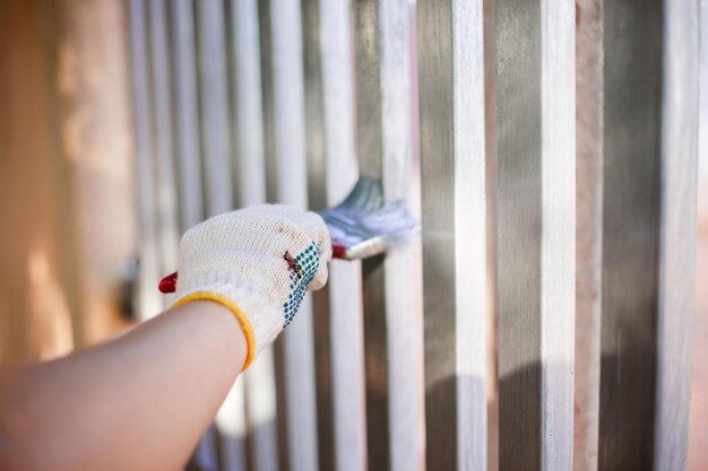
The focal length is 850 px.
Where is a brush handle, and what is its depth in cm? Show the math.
Location: (171, 278)
Opposite edges: (157, 285), (345, 249)
Size in pixels = √((345 − 157)² + (285 − 249)²) = 191 px
Physical size ≈ 12.7 cm
Depth = focal length × physical size ÷ size in pixels = 850 × 12.7 ÷ 191 = 56.5 cm
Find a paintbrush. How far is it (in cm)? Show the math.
Location: (357, 225)
Opposite edges: (158, 286), (407, 211)
Size in pixels = √((407 − 158)² + (286 − 211)²) = 260 px
Physical size ≈ 20.1 cm
Depth = focal length × physical size ÷ size in pixels = 850 × 20.1 ÷ 260 = 65.7 cm
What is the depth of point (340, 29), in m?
0.703
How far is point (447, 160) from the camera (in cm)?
61.5
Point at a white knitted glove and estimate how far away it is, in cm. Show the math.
Location: (255, 267)
Opposite edges: (177, 287), (330, 246)
Size in pixels = √((330 − 177)² + (287 − 246)²) = 158 px
Physical size ≈ 10.1 cm
Depth = focal length × physical size ÷ size in pixels = 850 × 10.1 ÷ 158 = 54.3 cm
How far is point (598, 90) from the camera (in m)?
0.530
